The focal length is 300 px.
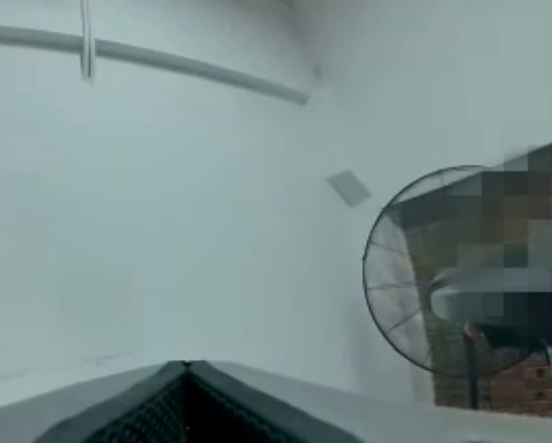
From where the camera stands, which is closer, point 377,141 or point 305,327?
point 305,327

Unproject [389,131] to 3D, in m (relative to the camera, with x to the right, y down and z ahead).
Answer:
(0.600, -0.452, 1.585)

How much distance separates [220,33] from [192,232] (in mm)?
1033

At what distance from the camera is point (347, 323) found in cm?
150.0

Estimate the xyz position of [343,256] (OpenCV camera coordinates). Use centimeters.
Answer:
(34.7, 17.8, 160.7)

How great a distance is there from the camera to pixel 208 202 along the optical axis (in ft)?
3.580

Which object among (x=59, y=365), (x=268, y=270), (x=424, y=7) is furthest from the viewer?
(x=424, y=7)

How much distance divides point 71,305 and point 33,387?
24.4 centimetres

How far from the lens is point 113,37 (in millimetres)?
915

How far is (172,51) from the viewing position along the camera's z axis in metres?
1.094

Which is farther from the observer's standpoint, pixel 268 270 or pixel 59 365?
pixel 268 270

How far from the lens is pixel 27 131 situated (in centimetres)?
67.3

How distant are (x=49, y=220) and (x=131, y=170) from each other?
321 mm

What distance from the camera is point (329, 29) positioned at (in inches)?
70.21

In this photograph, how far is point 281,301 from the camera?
4.003ft

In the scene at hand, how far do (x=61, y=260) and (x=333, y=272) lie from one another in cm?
119.8

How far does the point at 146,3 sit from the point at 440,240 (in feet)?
5.978

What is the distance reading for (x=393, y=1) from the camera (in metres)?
1.519

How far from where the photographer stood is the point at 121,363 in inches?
28.80

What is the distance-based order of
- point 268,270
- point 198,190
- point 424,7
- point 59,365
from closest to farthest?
point 59,365, point 198,190, point 268,270, point 424,7

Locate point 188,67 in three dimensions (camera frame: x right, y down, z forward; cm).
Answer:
(-34.7, -67.3, 118.7)

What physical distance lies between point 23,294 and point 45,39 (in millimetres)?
883

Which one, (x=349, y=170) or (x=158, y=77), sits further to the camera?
(x=349, y=170)
